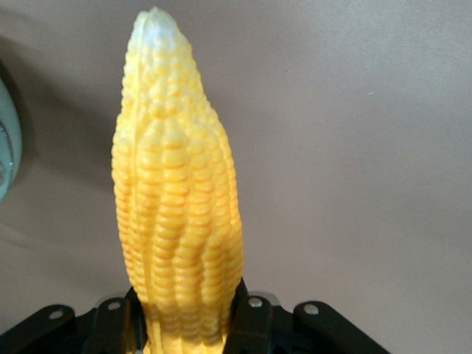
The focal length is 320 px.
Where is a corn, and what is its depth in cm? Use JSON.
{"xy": [172, 162], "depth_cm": 9.4}
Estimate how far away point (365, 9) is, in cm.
25.7
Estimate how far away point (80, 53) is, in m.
0.315
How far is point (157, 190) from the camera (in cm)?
9.7
